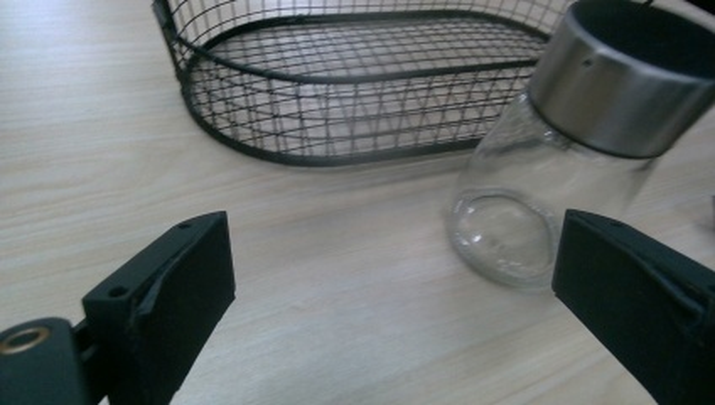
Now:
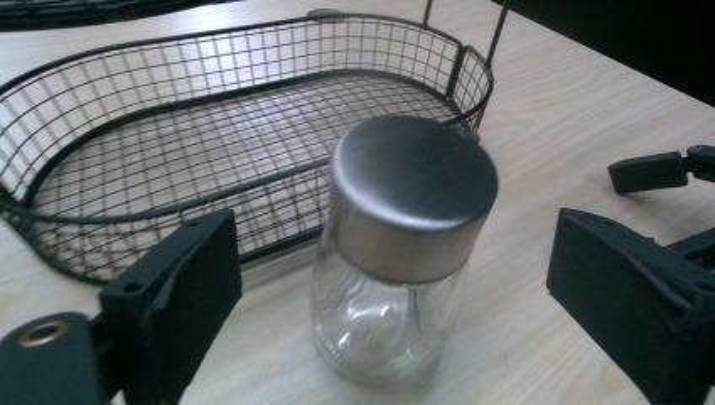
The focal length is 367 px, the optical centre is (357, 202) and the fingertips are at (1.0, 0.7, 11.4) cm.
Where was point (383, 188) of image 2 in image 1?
[630, 44]
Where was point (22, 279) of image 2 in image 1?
[185, 138]
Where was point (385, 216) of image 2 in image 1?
[638, 65]
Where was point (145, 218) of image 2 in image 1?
[325, 83]
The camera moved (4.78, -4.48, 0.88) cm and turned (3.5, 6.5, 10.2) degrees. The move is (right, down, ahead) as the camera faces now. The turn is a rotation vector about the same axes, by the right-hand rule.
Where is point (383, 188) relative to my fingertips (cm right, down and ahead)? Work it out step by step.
Match in image 1: (630, 44)
Lens distortion: small
With the camera's turn undone = (630, 44) rotated by (-3.5, -6.5, -10.2) degrees = (538, 42)
Disparity in x = 538 − 383 = 155 px
Pixels from centre = 538 − 357 = 181 px
Depth = (focal length × move right − pixels from centre × move ahead) / disparity = (367 × 4.78 − 181 × 0.88) / 155 = (1754.26 − 159.28) / 155 = 1594.98 / 155 = 10.3 cm
Right of the camera = (x − centre x) × depth / focal length = (383 − 357) × 10.3 / 367 = 0.7 cm
Down from the camera = (y − centre y) × depth / focal length = (188 − 202) × 10.3 / 367 = -0.4 cm
From the fingertips = (right, down, depth) − fingertips = (0.7, -0.4, 10.3) − (1.0, 0.7, 11.4) = (-0.3, -1.1, -1.1) cm
Between the fingers? maybe
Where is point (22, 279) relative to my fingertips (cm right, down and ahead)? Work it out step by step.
Match in image 1: (185, 138)
Lens distortion: small
With the camera's turn undone = (185, 138) rotated by (-3.5, -6.5, -10.2) degrees = (125, 194)
Disparity in x = 125 − 22 = 103 px
Pixels from centre = 125 − 357 = -232 px
Depth = (focal length × move right − pixels from centre × move ahead) / disparity = (367 × 4.78 − (-232) × 0.88) / 103 = (1754.26 − (-204.16)) / 103 = 1958.42 / 103 = 19.0 cm
Right of the camera ≈ -17.5 cm
Down from the camera ≈ 4.0 cm
From the fingertips = (right, down, depth) − fingertips = (-17.5, 4.0, 19.0) − (1.0, 0.7, 11.4) = (-18.5, 3.3, 7.6) cm
Between the fingers? no
